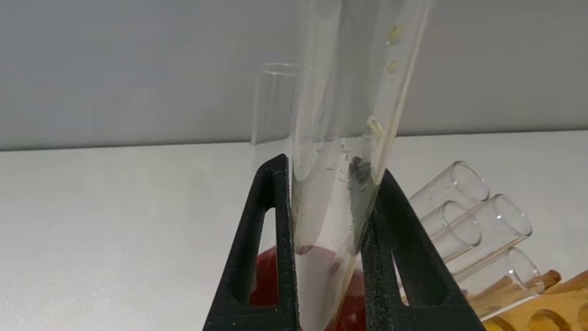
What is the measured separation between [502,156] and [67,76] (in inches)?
14.55

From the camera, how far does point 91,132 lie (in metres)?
0.347

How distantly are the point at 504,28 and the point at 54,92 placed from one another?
0.334 metres

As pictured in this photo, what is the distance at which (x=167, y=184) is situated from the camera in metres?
0.345

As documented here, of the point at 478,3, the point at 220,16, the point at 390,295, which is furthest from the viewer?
the point at 478,3

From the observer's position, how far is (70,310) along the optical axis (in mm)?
276

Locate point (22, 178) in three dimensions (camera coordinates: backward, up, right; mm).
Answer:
(-331, -10, -208)

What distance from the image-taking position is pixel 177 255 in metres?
0.309

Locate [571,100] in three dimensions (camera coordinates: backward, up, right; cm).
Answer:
(-41.9, 6.0, 25.9)

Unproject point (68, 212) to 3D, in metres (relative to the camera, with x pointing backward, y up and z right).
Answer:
(-0.318, -0.035, -0.167)

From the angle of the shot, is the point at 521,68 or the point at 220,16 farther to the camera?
the point at 521,68

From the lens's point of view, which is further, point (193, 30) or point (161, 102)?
point (161, 102)

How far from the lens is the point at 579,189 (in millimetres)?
399

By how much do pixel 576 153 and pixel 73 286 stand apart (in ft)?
1.472

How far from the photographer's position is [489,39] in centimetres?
34.4

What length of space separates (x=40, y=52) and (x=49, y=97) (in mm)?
39

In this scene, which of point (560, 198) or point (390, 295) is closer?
point (390, 295)

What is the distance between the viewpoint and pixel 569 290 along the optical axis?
233 millimetres

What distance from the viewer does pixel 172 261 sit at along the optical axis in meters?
0.306

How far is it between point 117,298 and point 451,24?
303mm

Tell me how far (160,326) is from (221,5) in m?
0.209

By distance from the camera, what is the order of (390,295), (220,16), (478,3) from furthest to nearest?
(478,3)
(220,16)
(390,295)

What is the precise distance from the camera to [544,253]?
0.351m
